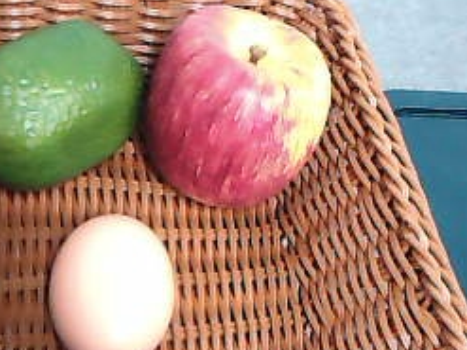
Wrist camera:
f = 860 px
**Question:** Would nudging the apple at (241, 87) rightward in the camera's view give it more room from the egg at (114, 277)?
**Answer:** yes

**Question:** Sliding a ruler held flat across the picture from its bottom edge upward, which of the apple or the egg at (114, 277) does the ruler reach first?
**Answer:** the egg

**Question:** Claim one: the egg at (114, 277) sits left of the apple. Claim two: the egg at (114, 277) sits right of the apple. Which claim is false, the first claim or the second claim?
**Answer:** the second claim

**Question:** Would turning the camera to the right make the green fruit at (46, 106) drift toward the edge of the frame?
**Answer:** yes

